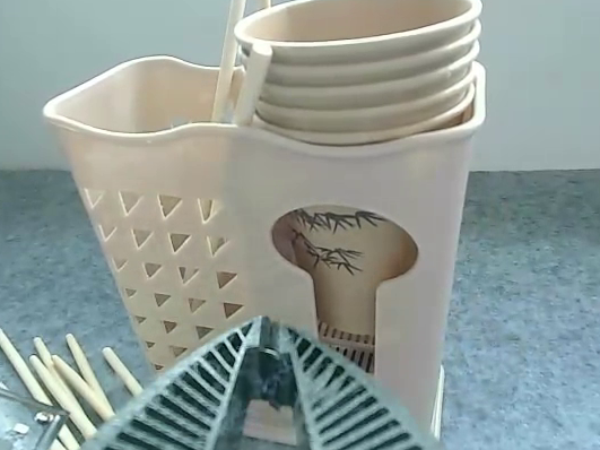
How far does the camera sit from the point at [58, 347]?
Answer: about 306 mm
Which object, the point at [575, 162] or the point at [209, 132], has more distance to the camera?
Answer: the point at [575, 162]
Along the viewing direction, how far away is the point at [67, 323]?
Answer: about 324 mm
For this image, is the point at [501, 48] less than 500 mm away from the camera? Write 1 for yes and 0 for no.
Answer: 1
